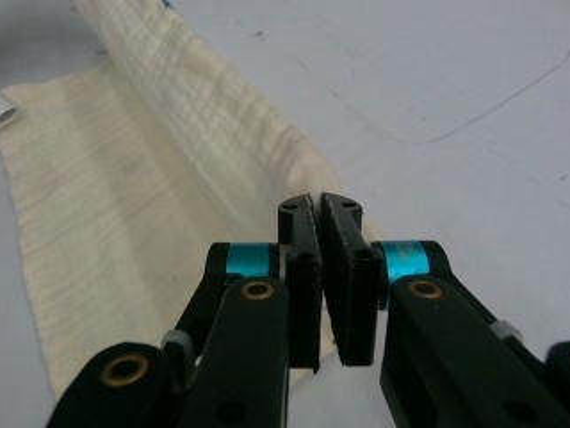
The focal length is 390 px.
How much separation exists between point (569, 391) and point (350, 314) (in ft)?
0.119

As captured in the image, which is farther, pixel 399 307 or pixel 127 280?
pixel 127 280

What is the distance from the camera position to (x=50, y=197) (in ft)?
0.788

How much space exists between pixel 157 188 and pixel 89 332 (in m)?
0.088

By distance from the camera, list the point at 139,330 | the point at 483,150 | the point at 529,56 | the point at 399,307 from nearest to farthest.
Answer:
the point at 399,307, the point at 139,330, the point at 483,150, the point at 529,56

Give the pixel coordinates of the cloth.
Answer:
[166,98]

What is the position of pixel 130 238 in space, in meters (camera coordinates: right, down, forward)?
(-0.086, 0.013, 0.213)

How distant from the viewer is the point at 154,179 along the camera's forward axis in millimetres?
235

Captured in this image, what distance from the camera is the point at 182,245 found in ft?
0.676

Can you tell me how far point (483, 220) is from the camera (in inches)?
7.44

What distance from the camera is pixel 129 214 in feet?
0.730

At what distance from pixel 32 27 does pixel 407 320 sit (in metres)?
0.449

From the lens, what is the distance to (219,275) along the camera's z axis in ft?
0.267

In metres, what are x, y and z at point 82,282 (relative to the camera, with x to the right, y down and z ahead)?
(-0.107, 0.036, 0.202)

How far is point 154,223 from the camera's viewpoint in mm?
217

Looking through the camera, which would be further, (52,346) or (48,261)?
(48,261)

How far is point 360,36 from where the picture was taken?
0.281 m

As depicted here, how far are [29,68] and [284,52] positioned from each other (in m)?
0.225
